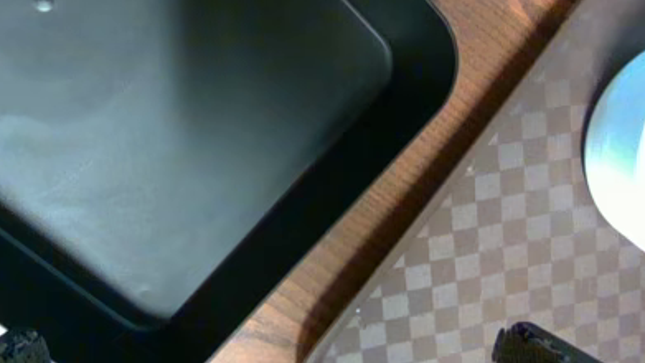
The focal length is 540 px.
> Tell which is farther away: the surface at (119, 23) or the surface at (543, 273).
surface at (543, 273)
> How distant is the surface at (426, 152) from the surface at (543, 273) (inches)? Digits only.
3.5
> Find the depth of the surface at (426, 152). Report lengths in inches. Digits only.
9.8
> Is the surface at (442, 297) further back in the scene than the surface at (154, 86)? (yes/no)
Yes.
